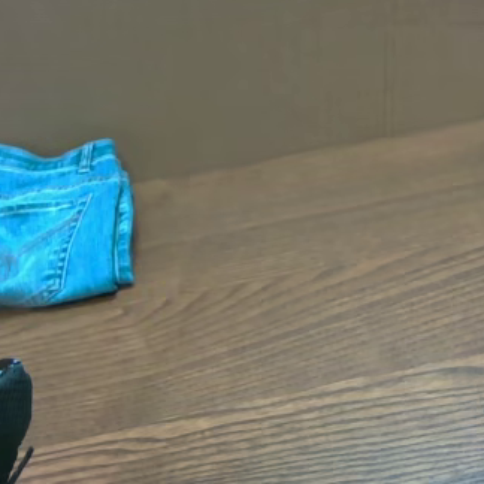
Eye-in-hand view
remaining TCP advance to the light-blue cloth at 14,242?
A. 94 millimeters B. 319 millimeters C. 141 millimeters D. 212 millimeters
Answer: B. 319 millimeters
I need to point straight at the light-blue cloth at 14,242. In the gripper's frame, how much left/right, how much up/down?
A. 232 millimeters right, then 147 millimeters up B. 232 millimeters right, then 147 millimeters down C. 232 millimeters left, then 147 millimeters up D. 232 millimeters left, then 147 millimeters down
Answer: D. 232 millimeters left, then 147 millimeters down
